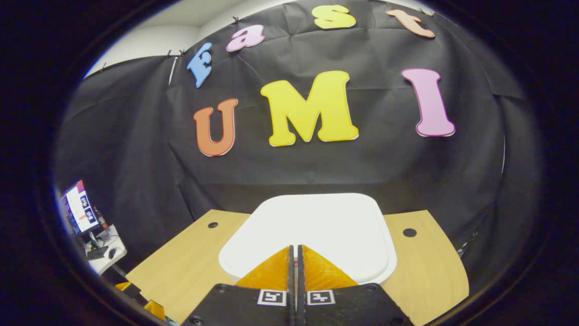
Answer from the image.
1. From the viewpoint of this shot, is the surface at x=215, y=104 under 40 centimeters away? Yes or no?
No
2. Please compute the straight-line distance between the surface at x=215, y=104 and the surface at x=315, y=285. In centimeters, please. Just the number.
87.1
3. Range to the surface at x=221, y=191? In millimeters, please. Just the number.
811
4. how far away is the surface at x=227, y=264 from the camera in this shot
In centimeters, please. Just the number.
14.2
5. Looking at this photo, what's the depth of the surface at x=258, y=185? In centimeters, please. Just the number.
72.6
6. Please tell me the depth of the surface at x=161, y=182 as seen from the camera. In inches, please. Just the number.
32.0
